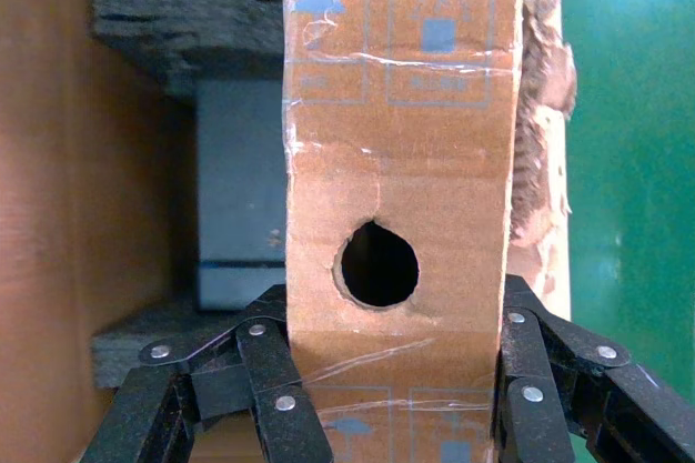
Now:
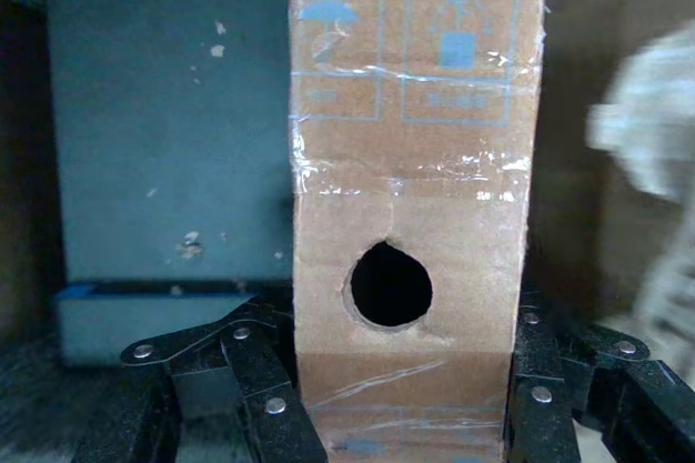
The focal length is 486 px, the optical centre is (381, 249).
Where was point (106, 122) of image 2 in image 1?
[226, 163]
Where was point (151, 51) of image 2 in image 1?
[254, 123]
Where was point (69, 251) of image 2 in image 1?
[201, 239]
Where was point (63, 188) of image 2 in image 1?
[200, 201]
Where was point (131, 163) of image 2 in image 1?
[240, 187]
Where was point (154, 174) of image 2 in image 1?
[253, 193]
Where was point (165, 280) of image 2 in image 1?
[257, 257]
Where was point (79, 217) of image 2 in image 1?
[208, 219]
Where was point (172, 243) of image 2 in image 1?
[261, 235]
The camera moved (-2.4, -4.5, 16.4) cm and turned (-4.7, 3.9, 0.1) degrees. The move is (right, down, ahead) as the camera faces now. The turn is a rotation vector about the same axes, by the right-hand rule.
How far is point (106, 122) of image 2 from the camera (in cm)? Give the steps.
In image 1: (226, 163)
Lens distortion: small
Without the rotation = (226, 163) rotated by (4.7, -3.9, -0.1) degrees = (185, 119)
Shift in x = 185 − 106 = 79 px
Pixels from centre = 185 − 381 = -196 px
Depth = (focal length × move right − pixels from centre × move ahead) / shift = (486 × (-2.4) − (-196) × 16.4) / 79 = (-1166.4 − (-3214.4)) / 79 = 2048 / 79 = 25.9 cm
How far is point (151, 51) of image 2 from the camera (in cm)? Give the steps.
In image 1: (254, 123)
Lens distortion: small
Without the rotation = (254, 123) rotated by (4.7, -3.9, -0.1) degrees = (214, 77)
Shift in x = 214 − 151 = 63 px
Pixels from centre = 214 − 381 = -167 px
Depth = (focal length × move right − pixels from centre × move ahead) / shift = (486 × (-2.4) − (-167) × 16.4) / 63 = (-1166.4 − (-2738.8)) / 63 = 1572.4 / 63 = 25.0 cm
